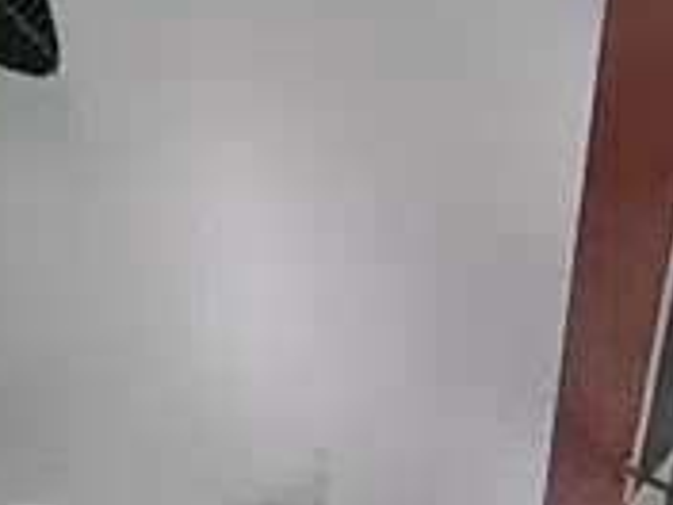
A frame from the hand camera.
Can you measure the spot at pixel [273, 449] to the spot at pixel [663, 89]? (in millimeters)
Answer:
2527 mm
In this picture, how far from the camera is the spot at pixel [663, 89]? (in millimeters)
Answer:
2592 mm
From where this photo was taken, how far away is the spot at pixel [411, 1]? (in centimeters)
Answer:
36.2 cm
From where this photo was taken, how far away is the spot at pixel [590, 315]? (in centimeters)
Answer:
271.8 cm
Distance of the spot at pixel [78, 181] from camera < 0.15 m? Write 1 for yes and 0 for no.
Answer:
0
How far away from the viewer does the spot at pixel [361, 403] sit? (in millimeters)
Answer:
428 mm
